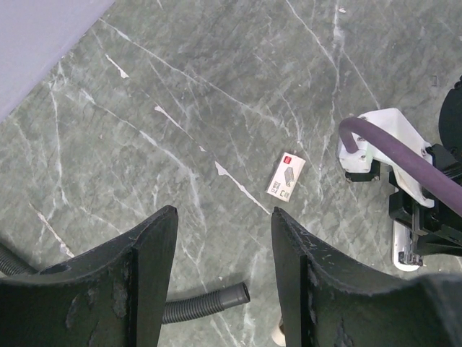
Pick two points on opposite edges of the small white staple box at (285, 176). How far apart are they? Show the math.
Real span ~ 5.4 cm
Endpoints: (276, 198), (295, 156)
Apparent span = sqrt((295 - 276)**2 + (198 - 156)**2) = 46 px
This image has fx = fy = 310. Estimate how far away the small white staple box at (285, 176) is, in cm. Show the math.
Distance from the camera = focal length * real span / apparent span = 310 * 5.4 / 46 = 36.4 cm
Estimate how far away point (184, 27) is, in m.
0.43
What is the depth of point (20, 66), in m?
0.42
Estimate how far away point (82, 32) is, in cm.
44.7
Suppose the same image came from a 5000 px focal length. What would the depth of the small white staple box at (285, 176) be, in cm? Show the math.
Distance from the camera = focal length * real span / apparent span = 5000 * 5.4 / 46 = 587.0 cm
